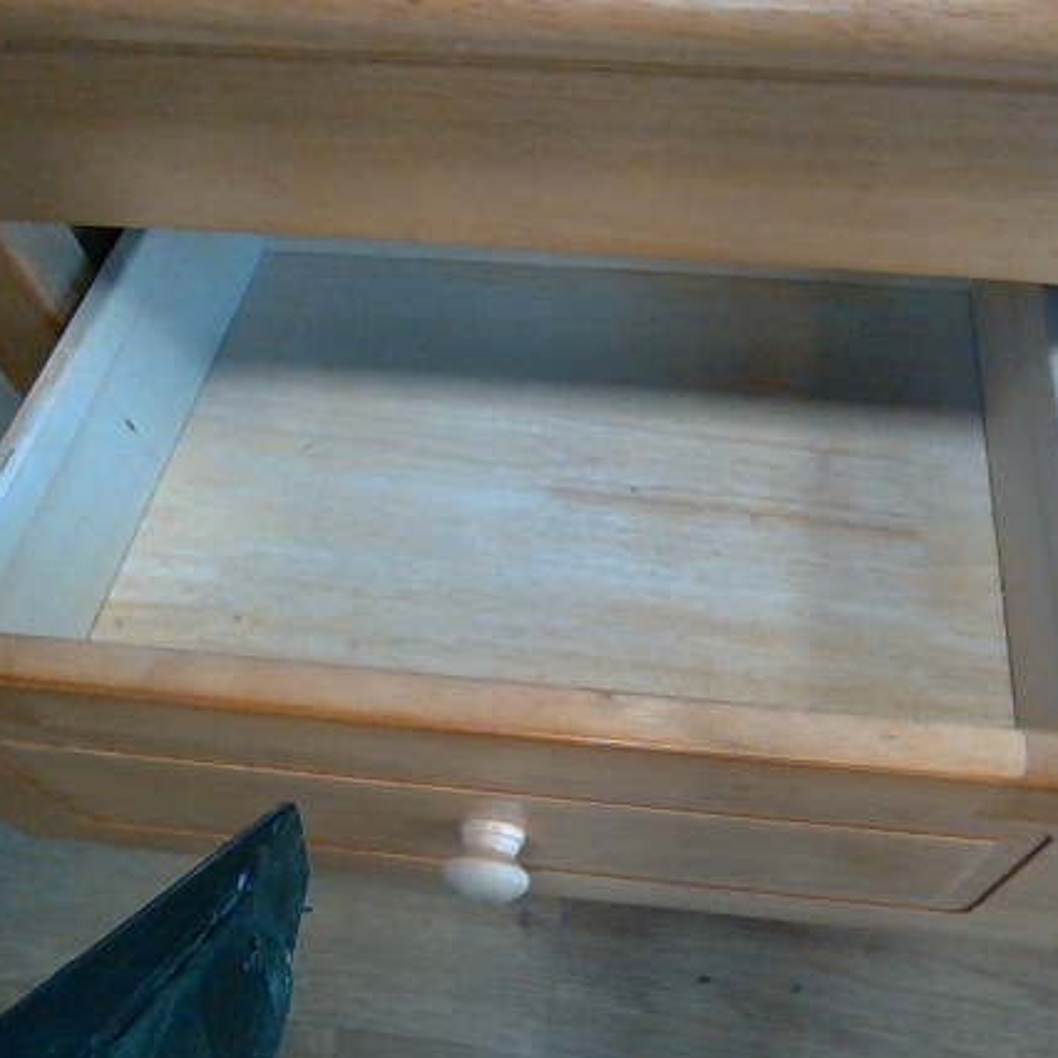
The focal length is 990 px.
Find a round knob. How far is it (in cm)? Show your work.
Position in the image: (490, 858)
Edges: (450, 858), (520, 858)
Span in pixels = 520 − 450 = 70 px
Real span ≈ 1.9 cm
Depth = focal length × real span ÷ span in pixels = 990 × 1.9 ÷ 70 = 26.9 cm
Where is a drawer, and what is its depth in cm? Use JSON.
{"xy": [565, 721], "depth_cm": 21.6}
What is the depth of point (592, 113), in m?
0.26
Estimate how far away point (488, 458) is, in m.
0.40
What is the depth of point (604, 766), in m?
0.22
